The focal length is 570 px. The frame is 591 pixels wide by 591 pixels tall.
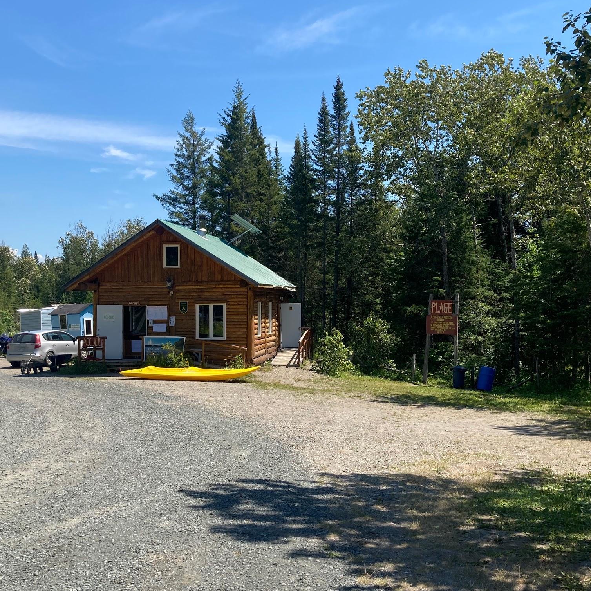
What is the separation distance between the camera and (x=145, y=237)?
21.7 m

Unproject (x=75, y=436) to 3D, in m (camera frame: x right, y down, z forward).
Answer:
(-3.73, 2.39, 9.68)

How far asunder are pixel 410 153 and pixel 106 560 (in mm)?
28107

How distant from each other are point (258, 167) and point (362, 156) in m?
15.0

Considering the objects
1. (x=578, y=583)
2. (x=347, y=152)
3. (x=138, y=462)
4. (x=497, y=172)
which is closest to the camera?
(x=578, y=583)

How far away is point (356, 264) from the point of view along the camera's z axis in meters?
35.2

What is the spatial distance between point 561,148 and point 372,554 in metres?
14.2

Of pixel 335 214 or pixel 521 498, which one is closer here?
pixel 521 498

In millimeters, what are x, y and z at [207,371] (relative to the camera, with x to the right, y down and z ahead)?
(-2885, 2488, 18658)

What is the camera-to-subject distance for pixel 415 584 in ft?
14.4

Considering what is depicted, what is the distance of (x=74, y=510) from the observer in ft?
19.3

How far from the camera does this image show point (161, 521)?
18.4ft

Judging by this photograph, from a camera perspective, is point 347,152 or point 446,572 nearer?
point 446,572

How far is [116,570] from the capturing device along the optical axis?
4.48m

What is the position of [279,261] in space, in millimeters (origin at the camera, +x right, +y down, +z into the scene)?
(-1199, -2612, 43653)

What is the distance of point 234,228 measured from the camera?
4107cm

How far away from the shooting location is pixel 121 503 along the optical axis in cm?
610

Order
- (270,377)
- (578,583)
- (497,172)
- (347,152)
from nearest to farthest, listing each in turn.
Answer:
(578,583) < (270,377) < (497,172) < (347,152)

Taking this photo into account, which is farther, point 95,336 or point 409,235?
point 409,235

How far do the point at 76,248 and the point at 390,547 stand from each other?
70270 mm

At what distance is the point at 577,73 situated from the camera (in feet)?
23.7

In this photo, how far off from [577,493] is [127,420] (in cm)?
797

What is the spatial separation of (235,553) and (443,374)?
20940mm
